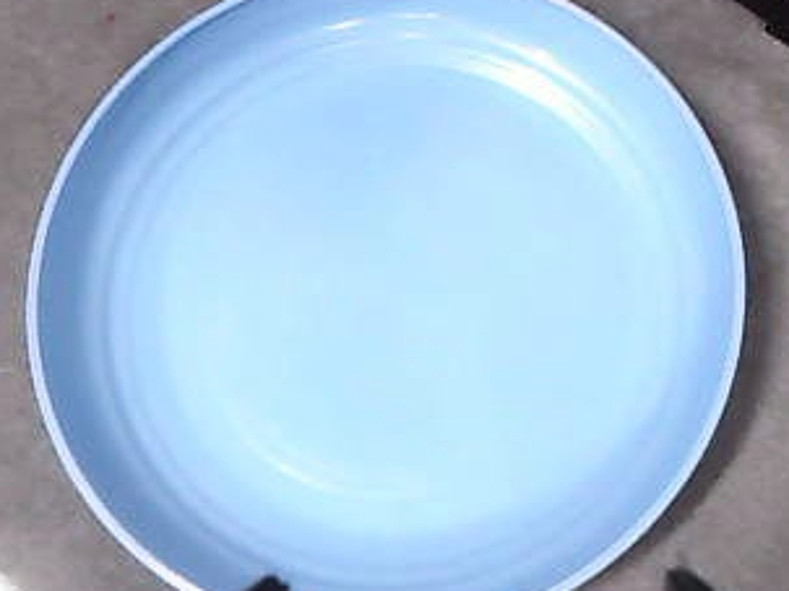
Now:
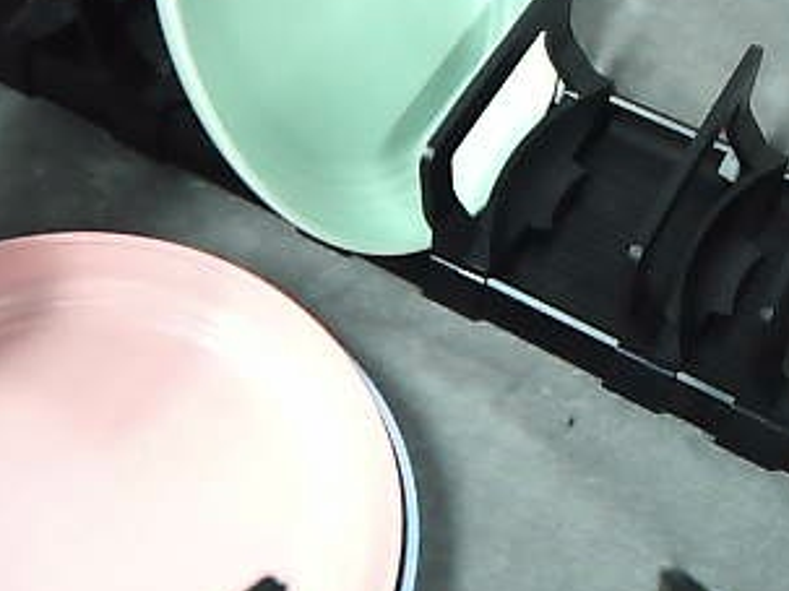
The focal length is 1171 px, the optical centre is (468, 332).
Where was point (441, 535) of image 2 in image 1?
[757, 324]
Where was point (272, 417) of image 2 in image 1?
[573, 160]
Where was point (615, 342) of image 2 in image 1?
out of view
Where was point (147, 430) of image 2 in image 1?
[431, 156]
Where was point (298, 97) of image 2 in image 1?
out of view
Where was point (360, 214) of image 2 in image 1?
out of view
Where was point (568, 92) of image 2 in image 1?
out of view
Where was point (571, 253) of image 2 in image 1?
out of view
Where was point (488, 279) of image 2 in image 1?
out of view
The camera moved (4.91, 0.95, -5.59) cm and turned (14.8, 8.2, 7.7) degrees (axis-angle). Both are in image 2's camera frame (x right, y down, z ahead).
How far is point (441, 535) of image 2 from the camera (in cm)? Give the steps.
Match in image 1: (757, 324)
Lens distortion: small
With the camera's turn undone = (757, 324) rotated by (-14.8, -8.2, -7.7) degrees = (606, 601)
Disparity in x = 606 - 441 = 165 px
Pixels from centre = 606 - 468 = 138 px
Depth = (focal length * move right - pixels from centre * move ahead) / disparity = (1171 * 4.91 - 138 * (-5.59)) / 165 = (5749.61 - (-771.42)) / 165 = 6521.03 / 165 = 39.5 cm
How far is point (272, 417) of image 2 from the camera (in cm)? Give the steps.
Match in image 1: (573, 160)
Lens distortion: small
With the camera's turn undone = (573, 160) rotated by (-14.8, -8.2, -7.7) degrees = (401, 463)
Disparity in x = 401 - 272 = 129 px
Pixels from centre = 401 - 468 = -67 px
Depth = (focal length * move right - pixels from centre * move ahead) / disparity = (1171 * 4.91 - (-67) * (-5.59)) / 129 = (5749.61 - 374.53) / 129 = 5375.08 / 129 = 41.7 cm
